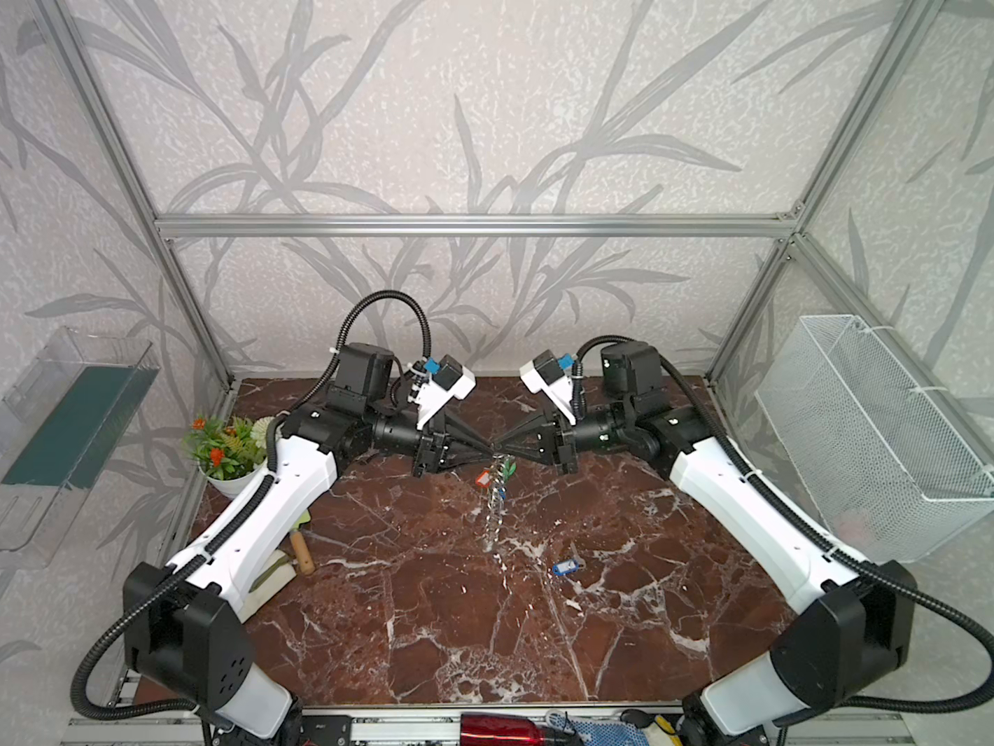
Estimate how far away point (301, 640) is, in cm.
84.9
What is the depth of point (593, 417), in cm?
65.2
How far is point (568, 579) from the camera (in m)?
0.917
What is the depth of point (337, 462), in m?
0.568
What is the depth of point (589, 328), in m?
1.194
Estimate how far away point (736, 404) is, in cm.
122.6
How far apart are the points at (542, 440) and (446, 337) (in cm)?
60.9
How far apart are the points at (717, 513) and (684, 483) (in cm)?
4.4
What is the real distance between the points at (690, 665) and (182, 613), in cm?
75.4
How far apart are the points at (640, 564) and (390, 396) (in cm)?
58.3
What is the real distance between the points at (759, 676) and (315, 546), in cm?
71.7
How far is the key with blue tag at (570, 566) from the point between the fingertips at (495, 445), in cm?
36.2
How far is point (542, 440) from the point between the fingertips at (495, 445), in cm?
6.3
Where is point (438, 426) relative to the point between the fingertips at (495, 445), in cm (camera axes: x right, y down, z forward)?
-7.6, -2.7, -4.6
